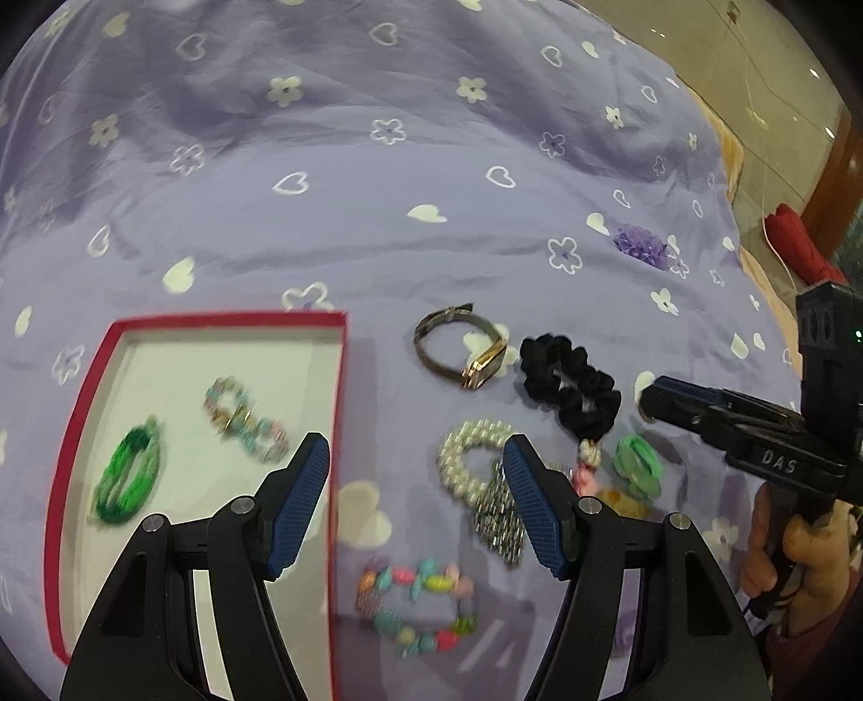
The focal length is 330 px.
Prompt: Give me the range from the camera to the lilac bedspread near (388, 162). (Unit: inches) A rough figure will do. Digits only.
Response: 13

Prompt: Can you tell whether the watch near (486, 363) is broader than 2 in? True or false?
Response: true

